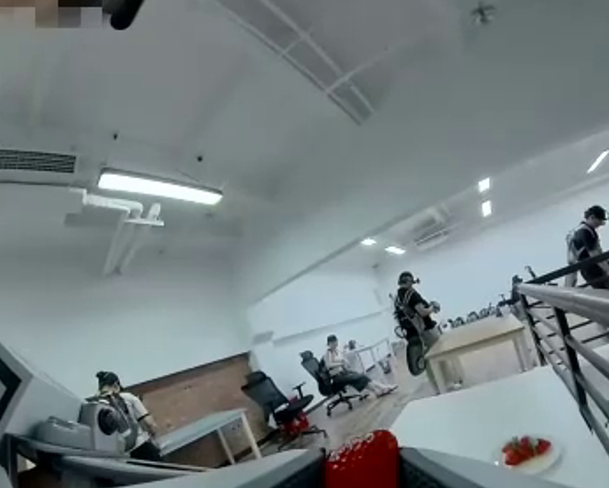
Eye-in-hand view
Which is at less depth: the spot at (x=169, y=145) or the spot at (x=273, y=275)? the spot at (x=169, y=145)
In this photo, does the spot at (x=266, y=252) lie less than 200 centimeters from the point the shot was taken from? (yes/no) no
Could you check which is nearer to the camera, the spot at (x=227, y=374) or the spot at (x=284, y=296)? the spot at (x=227, y=374)
